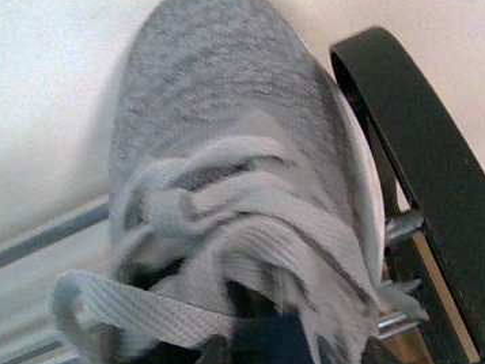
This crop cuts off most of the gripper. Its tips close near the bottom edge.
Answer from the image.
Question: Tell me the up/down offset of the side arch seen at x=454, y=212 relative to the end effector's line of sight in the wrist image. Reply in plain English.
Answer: The up/down move of the end effector in its own frame that lines it up with the side arch seen at x=454, y=212 is 0.7 cm up.

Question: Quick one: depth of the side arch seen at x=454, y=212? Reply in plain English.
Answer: The side arch seen at x=454, y=212 lies at roughly 13.3 cm from the camera.

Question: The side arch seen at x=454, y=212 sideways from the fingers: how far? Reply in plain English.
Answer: The lateral move that lines the hand up with the side arch seen at x=454, y=212 is 4.2 cm right.

